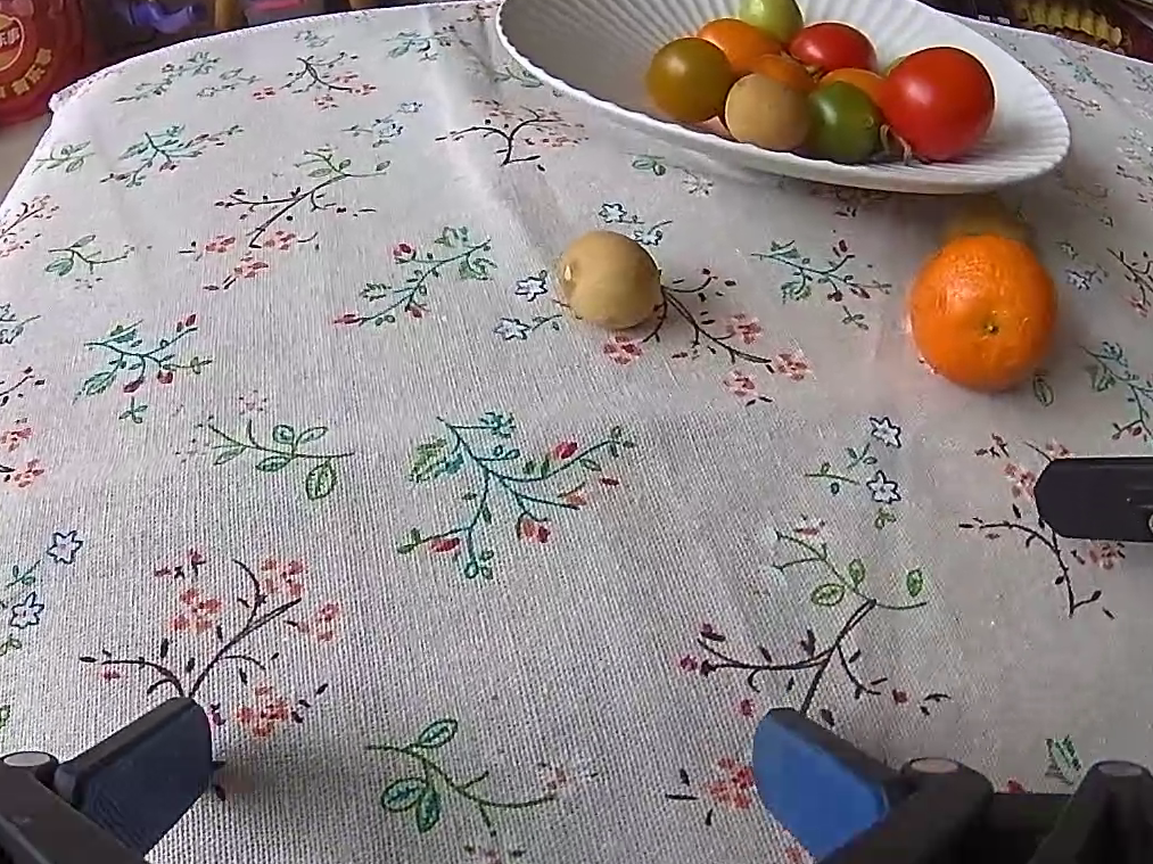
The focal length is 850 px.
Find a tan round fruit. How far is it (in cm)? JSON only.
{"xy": [606, 273], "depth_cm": 20.5}
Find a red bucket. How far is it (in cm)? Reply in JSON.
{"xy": [10, 1], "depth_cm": 91.3}
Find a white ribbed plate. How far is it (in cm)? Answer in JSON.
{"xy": [586, 27], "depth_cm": 28.3}
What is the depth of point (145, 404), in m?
0.21
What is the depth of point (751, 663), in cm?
15.9
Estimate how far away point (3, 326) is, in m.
0.23
